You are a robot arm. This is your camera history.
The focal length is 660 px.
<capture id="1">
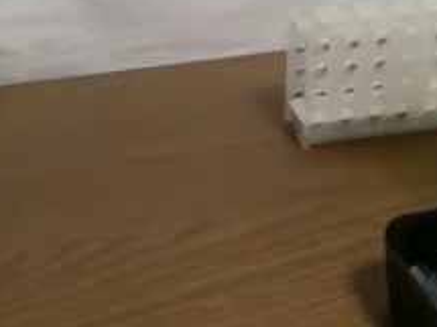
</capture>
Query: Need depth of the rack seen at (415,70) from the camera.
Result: 0.492 meters
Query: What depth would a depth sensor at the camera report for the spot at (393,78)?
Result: 0.491 meters
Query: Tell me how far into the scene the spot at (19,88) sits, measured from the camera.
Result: 0.601 meters
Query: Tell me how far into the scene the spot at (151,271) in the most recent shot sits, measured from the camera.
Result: 0.382 meters
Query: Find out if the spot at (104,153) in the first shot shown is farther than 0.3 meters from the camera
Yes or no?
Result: yes
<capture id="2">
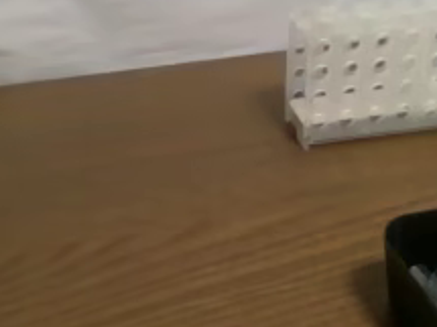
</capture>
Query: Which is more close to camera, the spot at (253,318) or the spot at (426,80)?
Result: the spot at (253,318)
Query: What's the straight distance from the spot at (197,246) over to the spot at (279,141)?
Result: 0.140 meters
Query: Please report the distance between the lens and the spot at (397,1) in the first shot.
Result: 0.505 meters
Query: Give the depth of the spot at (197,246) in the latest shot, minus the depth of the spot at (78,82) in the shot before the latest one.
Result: -0.209 meters
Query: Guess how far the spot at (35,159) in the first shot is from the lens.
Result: 0.491 meters
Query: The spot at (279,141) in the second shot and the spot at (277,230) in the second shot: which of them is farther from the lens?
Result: the spot at (279,141) in the second shot
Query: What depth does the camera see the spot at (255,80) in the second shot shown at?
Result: 0.607 meters
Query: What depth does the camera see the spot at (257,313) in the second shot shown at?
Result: 0.352 meters
